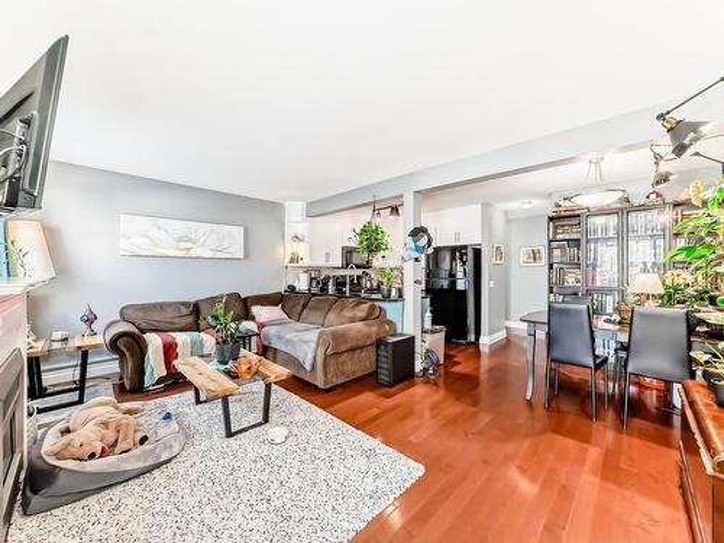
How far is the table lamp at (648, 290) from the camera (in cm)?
286.5
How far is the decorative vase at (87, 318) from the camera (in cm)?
327.3
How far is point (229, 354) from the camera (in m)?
2.732
